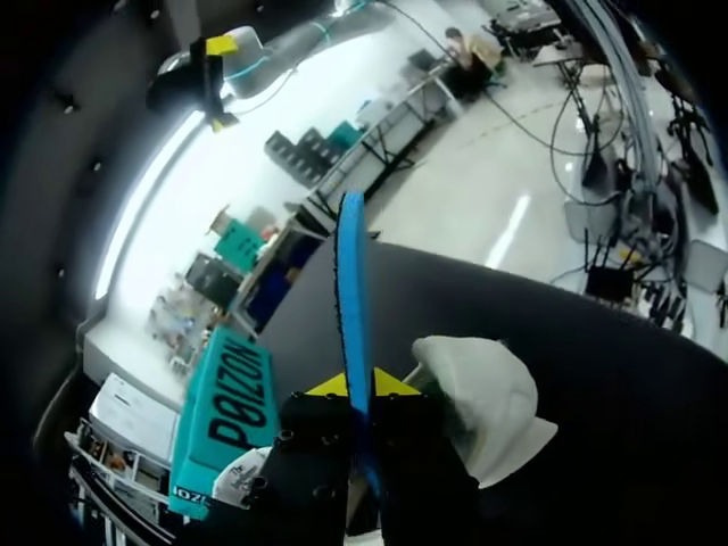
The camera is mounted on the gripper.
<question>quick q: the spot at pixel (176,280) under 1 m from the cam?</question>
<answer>No.</answer>
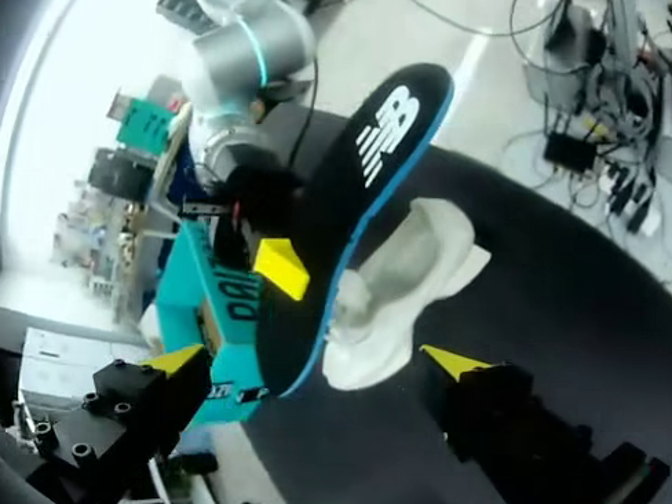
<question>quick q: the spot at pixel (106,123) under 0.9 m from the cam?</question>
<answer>No.</answer>
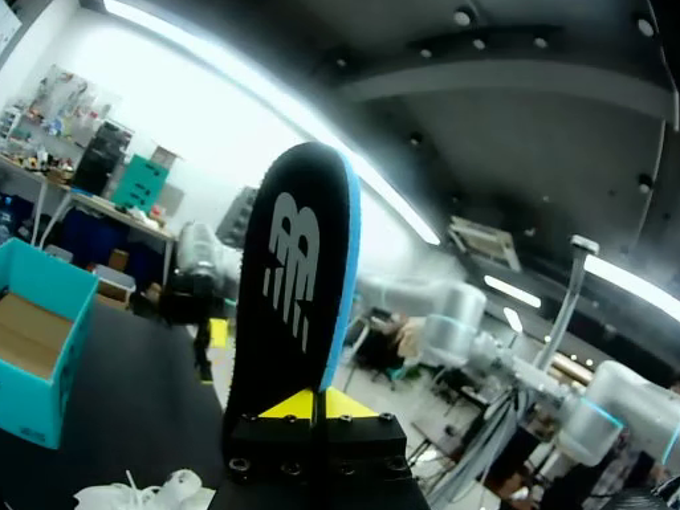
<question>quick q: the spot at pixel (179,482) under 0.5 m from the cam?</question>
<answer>Yes.</answer>
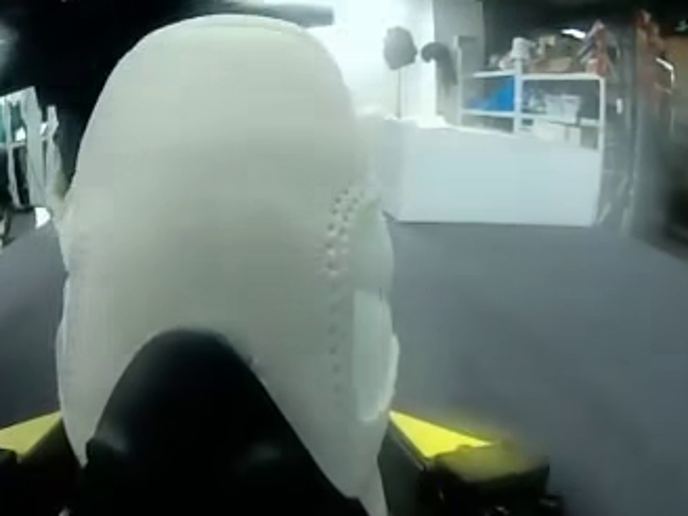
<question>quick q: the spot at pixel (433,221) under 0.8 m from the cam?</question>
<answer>Yes.</answer>
